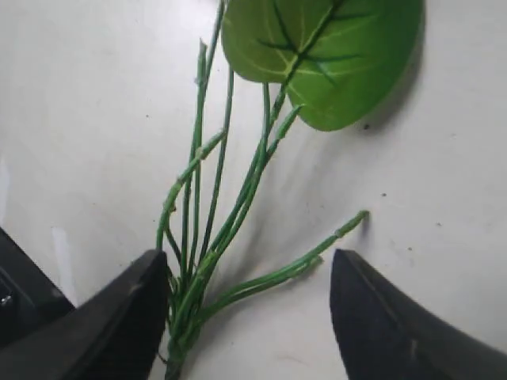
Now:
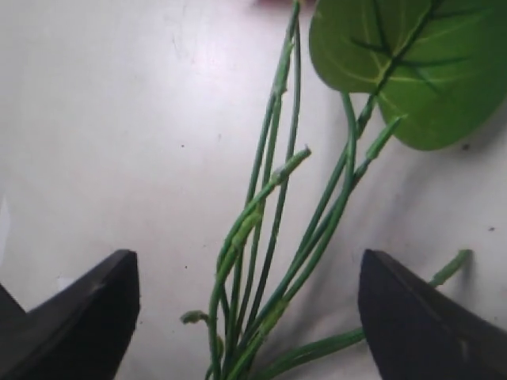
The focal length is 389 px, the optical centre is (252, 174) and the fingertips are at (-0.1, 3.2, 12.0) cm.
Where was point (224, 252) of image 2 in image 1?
[164, 216]
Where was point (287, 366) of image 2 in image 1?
[230, 298]
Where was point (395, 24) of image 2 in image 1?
[297, 26]
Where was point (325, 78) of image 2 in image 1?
[240, 72]
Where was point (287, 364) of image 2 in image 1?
[229, 299]
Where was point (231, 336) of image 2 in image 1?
[184, 276]
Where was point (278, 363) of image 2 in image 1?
[222, 297]
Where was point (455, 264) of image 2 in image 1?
[355, 222]
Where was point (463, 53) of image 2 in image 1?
[355, 51]
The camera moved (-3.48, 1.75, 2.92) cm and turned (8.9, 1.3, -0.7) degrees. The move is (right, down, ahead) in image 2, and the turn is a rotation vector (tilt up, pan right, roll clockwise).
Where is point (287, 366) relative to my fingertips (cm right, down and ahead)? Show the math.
In image 1: (230, 298)
Lens distortion: small
Without the rotation = (230, 298) rotated by (-8.9, -1.3, 0.7) degrees = (217, 369)
Disparity in x = 217 - 287 = -70 px
Pixels from centre = 217 - 252 = -35 px
Depth = (focal length * move right - pixels from centre * move ahead) / disparity = (389 * (-3.48) - (-35) * 2.92) / (-70) = (-1353.72 - (-102.2)) / (-70) = -1251.52 / (-70) = 17.9 cm
Right of the camera = (x - centre x) * depth / focal length = (287 - 252) * 17.9 / 389 = 1.6 cm
Down from the camera = (y - centre y) * depth / focal length = (366 - 174) * 17.9 / 389 = 8.8 cm
Offset = (right, down, depth) - fingertips = (1.6, 8.8, 17.9) - (-0.1, 3.2, 12.0) = (1.7, 5.6, 5.9) cm
Between the fingers? no
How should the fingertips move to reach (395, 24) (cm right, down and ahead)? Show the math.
In image 1: (297, 26)
Lens distortion: small
Without the rotation = (297, 26) rotated by (-8.9, -1.3, 0.7) degrees = (288, 93)
Disparity in x = 288 - 395 = -107 px
Pixels from centre = 288 - 252 = 36 px
Depth = (focal length * move right - pixels from centre * move ahead) / disparity = (389 * (-3.48) - 36 * 2.92) / (-107) = (-1353.72 - 105.12) / (-107) = -1458.84 / (-107) = 13.6 cm
Right of the camera = (x - centre x) * depth / focal length = (395 - 252) * 13.6 / 389 = 5.0 cm
Down from the camera = (y - centre y) * depth / focal length = (24 - 174) * 13.6 / 389 = -5.2 cm
Offset = (right, down, depth) - fingertips = (5.0, -5.2, 13.6) - (-0.1, 3.2, 12.0) = (5.1, -8.4, 1.6) cm
Between the fingers? no
